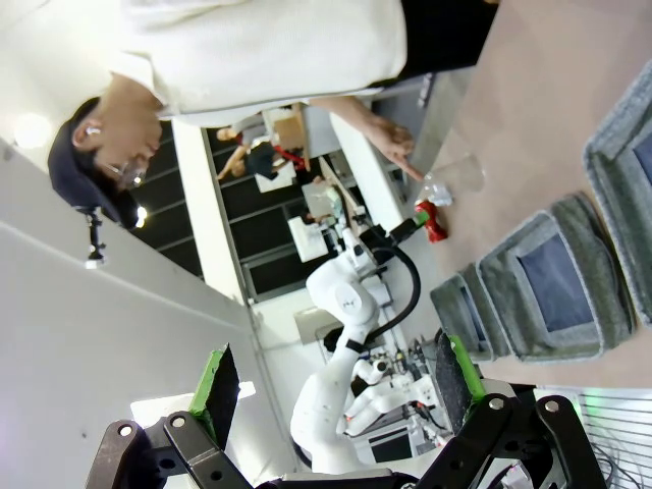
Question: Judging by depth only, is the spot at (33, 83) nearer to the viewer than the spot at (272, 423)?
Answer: yep

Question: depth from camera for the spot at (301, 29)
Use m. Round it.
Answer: 0.5 meters

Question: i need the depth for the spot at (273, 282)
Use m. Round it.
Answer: 5.6 meters

